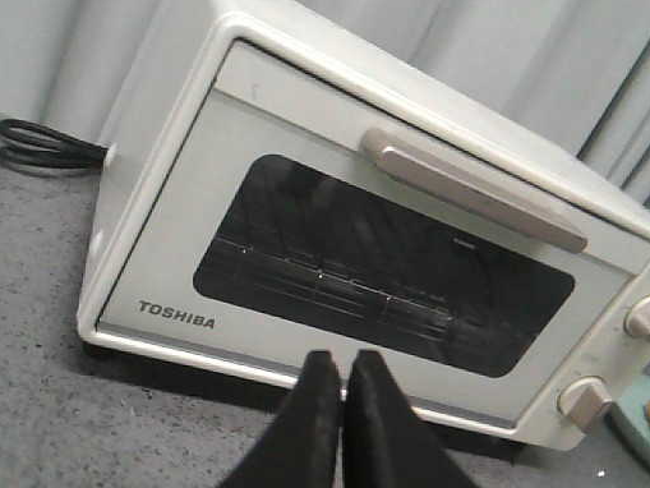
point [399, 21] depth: 57.4 centimeters
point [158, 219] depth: 30.1 centimeters
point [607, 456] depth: 55.3 centimeters
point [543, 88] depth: 67.4 centimeters
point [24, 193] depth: 46.5 centimeters
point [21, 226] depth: 43.0 centimeters
